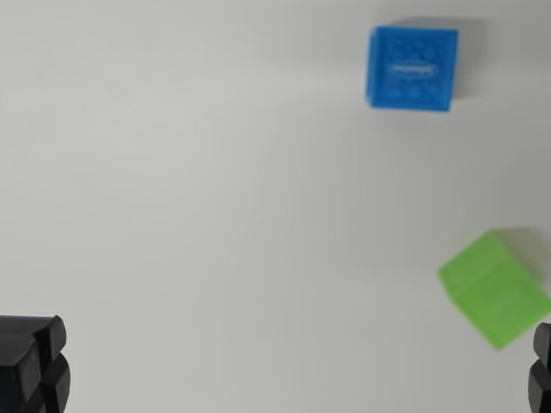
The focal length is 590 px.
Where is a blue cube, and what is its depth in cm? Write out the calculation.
Location: (412, 59)
Edge pixels: (369, 65), (454, 70)
Apparent span = sqrt((454 - 369)^2 + (70 - 65)^2) = 85 px
Actual span ≈ 5.6 cm
Distance = focal length * actual span / apparent span = 590 * 5.6 / 85 = 38.9 cm
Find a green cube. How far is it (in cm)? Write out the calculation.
Location: (486, 283)
Edge pixels: (461, 252), (527, 328)
Apparent span = sqrt((527 - 461)^2 + (328 - 252)^2) = 101 px
Actual span ≈ 7.2 cm
Distance = focal length * actual span / apparent span = 590 * 7.2 / 101 = 42.1 cm
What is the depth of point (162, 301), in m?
0.49
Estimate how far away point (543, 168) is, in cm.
45.2
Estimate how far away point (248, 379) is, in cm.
50.2
